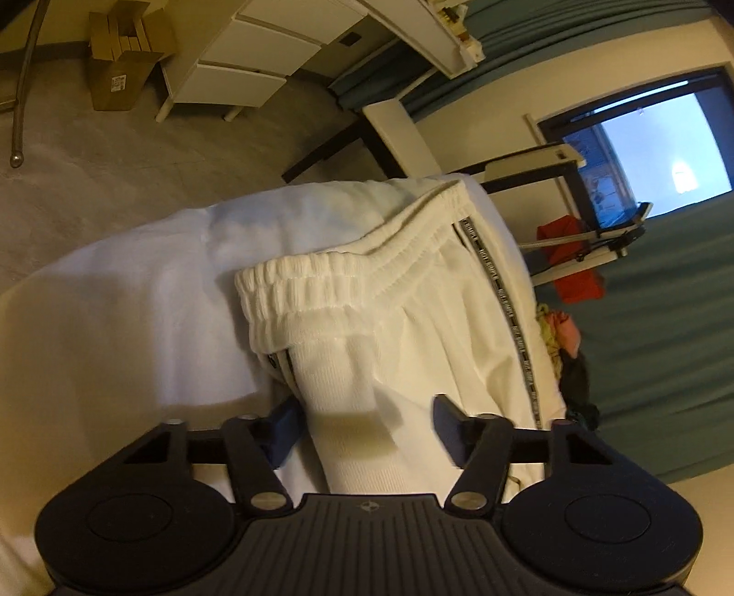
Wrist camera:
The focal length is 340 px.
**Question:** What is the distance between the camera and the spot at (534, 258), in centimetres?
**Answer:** 126.2

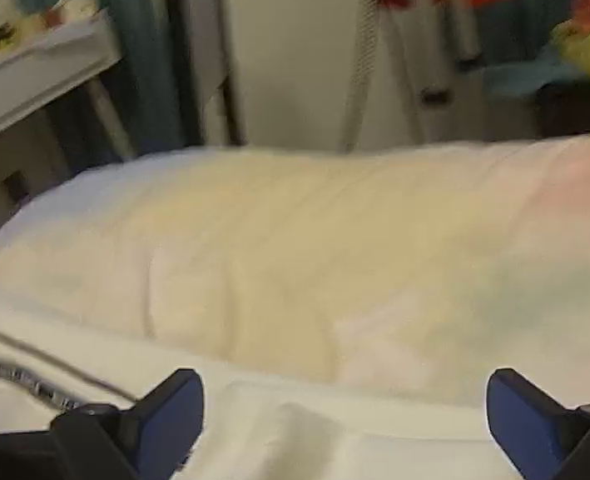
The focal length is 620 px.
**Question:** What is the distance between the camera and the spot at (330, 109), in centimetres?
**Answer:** 171.9

